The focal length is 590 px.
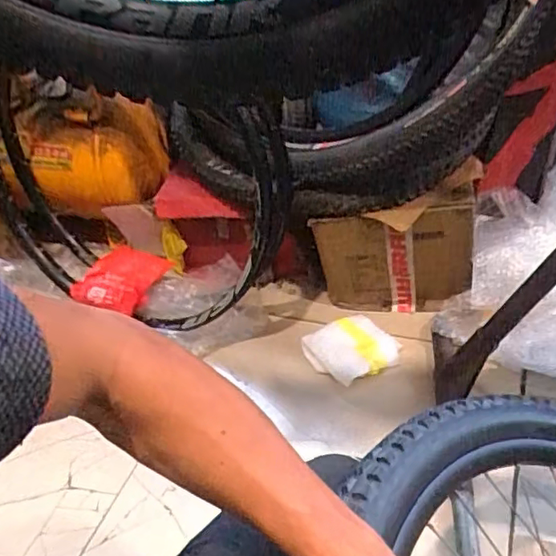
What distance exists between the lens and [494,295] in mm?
1045

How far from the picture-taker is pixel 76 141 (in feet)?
4.014

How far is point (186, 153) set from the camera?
1.217 m

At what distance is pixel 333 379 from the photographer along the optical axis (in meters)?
1.058

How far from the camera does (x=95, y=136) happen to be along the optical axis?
1218mm

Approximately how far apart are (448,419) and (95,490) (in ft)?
2.077

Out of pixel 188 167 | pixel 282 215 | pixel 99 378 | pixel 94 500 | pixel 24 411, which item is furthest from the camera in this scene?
pixel 188 167

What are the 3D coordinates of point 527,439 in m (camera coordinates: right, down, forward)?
(0.275, 0.177, 0.609)

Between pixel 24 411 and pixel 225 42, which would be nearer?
pixel 24 411

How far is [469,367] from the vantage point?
972 millimetres

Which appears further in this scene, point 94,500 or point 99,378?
point 94,500

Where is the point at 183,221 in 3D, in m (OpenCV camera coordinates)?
(-0.190, -0.111, 1.276)

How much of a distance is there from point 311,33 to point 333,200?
594mm

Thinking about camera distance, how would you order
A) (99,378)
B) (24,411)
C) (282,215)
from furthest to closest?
(282,215) > (99,378) > (24,411)

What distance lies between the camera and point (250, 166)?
109.5 centimetres

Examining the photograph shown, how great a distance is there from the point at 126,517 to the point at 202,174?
0.652 metres

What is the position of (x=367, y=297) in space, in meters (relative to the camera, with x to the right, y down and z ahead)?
(0.186, 0.041, 1.215)

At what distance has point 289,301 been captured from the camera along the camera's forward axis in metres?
1.246

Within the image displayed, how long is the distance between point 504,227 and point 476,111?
1.163ft

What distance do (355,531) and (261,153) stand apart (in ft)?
2.631

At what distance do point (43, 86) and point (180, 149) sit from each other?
256mm

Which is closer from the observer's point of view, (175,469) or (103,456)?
(175,469)

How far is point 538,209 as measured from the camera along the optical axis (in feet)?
3.825
